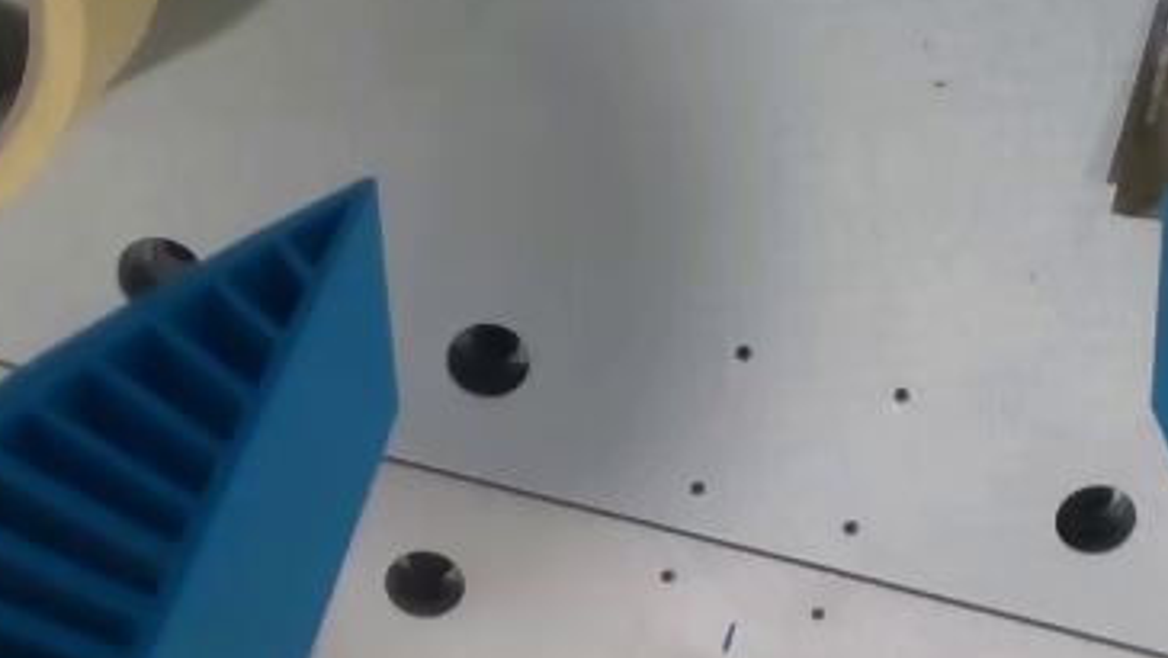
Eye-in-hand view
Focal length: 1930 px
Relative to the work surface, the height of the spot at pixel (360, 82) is 0 cm.
